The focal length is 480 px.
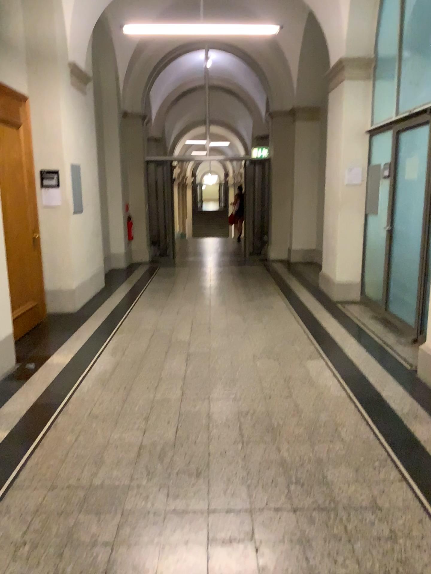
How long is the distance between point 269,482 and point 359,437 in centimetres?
74

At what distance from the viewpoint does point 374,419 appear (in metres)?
3.09

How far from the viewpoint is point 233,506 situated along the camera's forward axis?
225 centimetres

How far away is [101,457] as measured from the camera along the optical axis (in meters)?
2.69

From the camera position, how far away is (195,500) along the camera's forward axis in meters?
2.31

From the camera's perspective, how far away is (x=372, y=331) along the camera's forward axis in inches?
196

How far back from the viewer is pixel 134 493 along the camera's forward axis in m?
2.36

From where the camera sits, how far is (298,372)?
392 cm

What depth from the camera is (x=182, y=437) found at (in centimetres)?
289

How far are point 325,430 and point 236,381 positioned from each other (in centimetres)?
94

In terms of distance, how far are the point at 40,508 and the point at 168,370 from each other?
1.83m

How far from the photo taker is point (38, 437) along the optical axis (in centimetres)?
291

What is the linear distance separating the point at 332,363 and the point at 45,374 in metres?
2.40

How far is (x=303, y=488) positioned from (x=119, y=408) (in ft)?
4.71

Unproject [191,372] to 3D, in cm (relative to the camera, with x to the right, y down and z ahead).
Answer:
(-20, 76, 394)

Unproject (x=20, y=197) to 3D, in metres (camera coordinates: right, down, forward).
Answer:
(-1.95, -0.84, 4.80)

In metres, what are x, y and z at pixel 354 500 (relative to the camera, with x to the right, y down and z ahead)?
(0.67, 1.05, 2.29)
